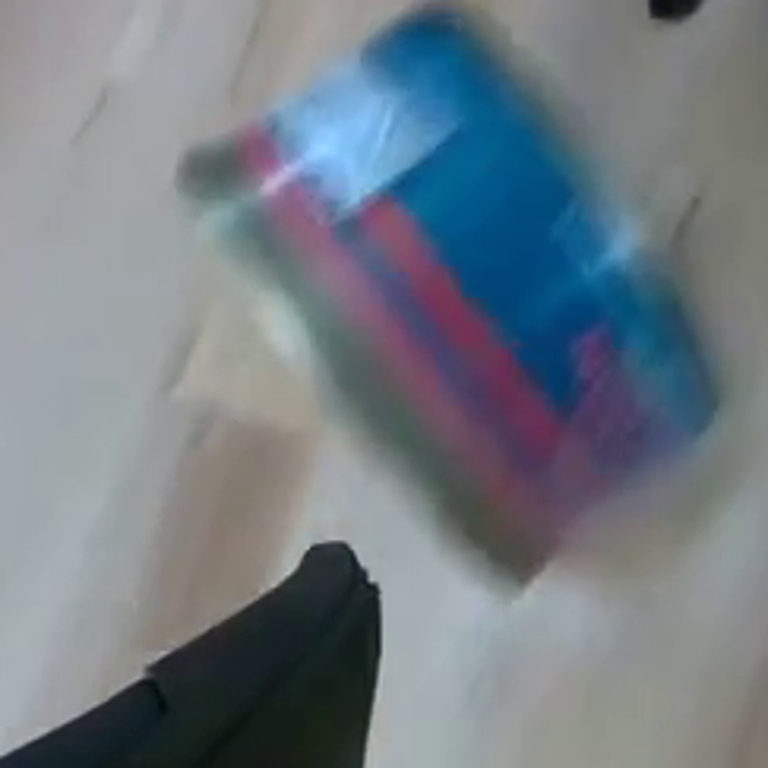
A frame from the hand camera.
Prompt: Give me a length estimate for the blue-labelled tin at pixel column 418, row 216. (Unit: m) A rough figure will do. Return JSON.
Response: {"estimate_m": 0.07}

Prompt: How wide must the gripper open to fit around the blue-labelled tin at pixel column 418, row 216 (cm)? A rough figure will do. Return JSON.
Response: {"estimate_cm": 4}

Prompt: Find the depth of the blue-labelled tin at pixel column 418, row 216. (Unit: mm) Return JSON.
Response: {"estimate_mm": 126}

